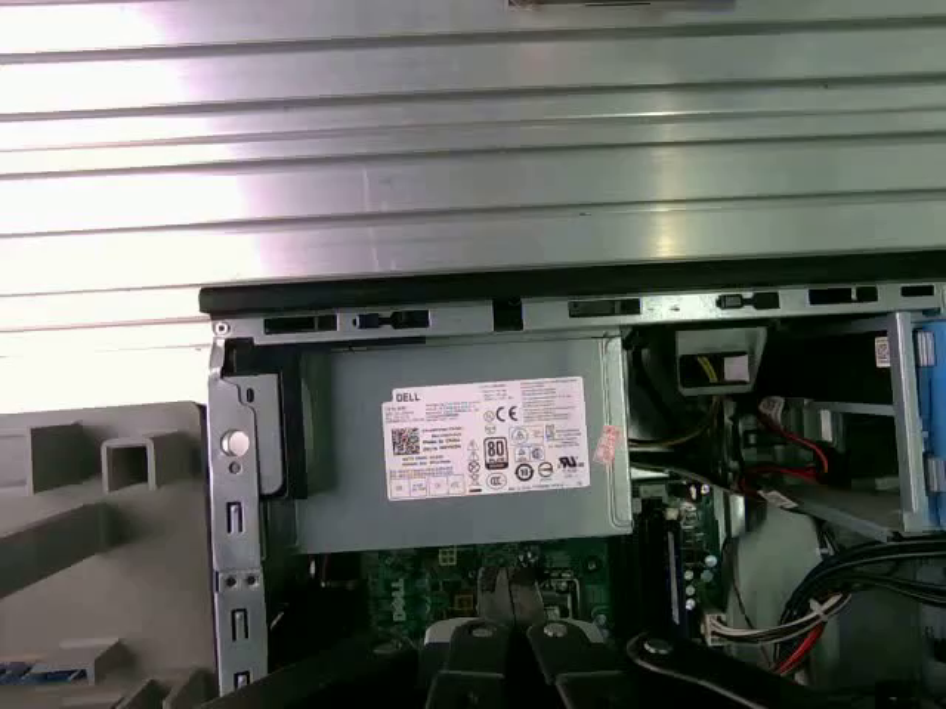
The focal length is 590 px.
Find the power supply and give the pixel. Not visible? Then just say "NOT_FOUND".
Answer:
[466, 443]
